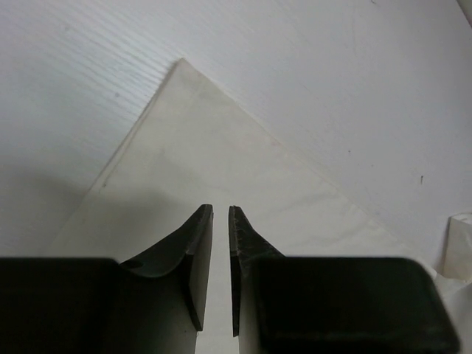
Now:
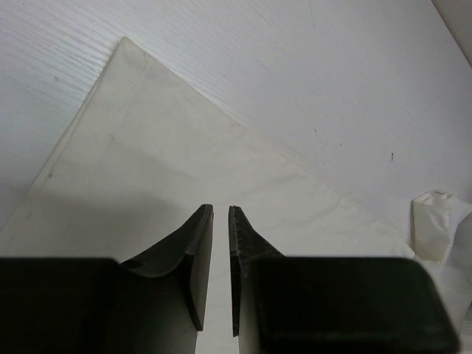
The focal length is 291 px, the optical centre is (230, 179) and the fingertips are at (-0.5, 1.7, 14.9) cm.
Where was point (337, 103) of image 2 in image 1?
[371, 124]
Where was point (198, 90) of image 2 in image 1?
[245, 110]
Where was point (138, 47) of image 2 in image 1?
[194, 68]
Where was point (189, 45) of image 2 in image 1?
[239, 66]
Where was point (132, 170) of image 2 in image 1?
[177, 183]
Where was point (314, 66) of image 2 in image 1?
[351, 87]
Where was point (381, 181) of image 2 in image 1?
[411, 203]
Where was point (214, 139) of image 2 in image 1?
[255, 157]
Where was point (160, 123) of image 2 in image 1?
[207, 140]
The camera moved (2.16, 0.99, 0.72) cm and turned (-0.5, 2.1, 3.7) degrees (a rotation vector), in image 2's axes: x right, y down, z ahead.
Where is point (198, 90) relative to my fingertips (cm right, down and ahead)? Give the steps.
Match in image 1: (245, 110)
Lens distortion: small
With the camera's turn undone = (245, 110) rotated by (0.5, -2.1, -3.7) degrees = (230, 107)
Disparity in x = 230 − 198 = 32 px
Pixels from centre = 230 − 230 = 0 px
Depth = (focal length × move right − pixels from centre × move ahead) ÷ disparity = (291 × 2.16 − 0 × 0.72) ÷ 32 = (628.56 − 0) ÷ 32 = 628.56 ÷ 32 = 19.6 cm
Right of the camera = (x − centre x) × depth ÷ focal length = (198 − 230) × 19.6 ÷ 291 = -2.2 cm
Down from the camera = (y − centre y) × depth ÷ focal length = (90 − 179) × 19.6 ÷ 291 = -6.0 cm
From the fingertips = (right, down, depth) − fingertips = (-2.2, -6.0, 19.6) − (-0.5, 1.7, 14.9) = (-1.7, -7.7, 4.7) cm
Would closing now pinch that exact spot? no
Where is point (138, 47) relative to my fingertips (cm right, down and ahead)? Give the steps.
Match in image 1: (194, 68)
Lens distortion: small
With the camera's turn undone = (194, 68) rotated by (0.5, -2.1, -3.7) degrees = (176, 67)
Disparity in x = 176 − 138 = 38 px
Pixels from centre = 176 − 230 = -54 px
Depth = (focal length × move right − pixels from centre × move ahead) ÷ disparity = (291 × 2.16 − (-54) × 0.72) ÷ 38 = (628.56 − (-38.88)) ÷ 38 = 667.44 ÷ 38 = 17.6 cm
Right of the camera = (x − centre x) × depth ÷ focal length = (138 − 230) × 17.6 ÷ 291 = -5.6 cm
Down from the camera = (y − centre y) × depth ÷ focal length = (47 − 179) × 17.6 ÷ 291 = -8.0 cm
From the fingertips = (right, down, depth) − fingertips = (-5.6, -8.0, 17.6) − (-0.5, 1.7, 14.9) = (-5.1, -9.7, 2.7) cm
Would closing now pinch that exact spot? no
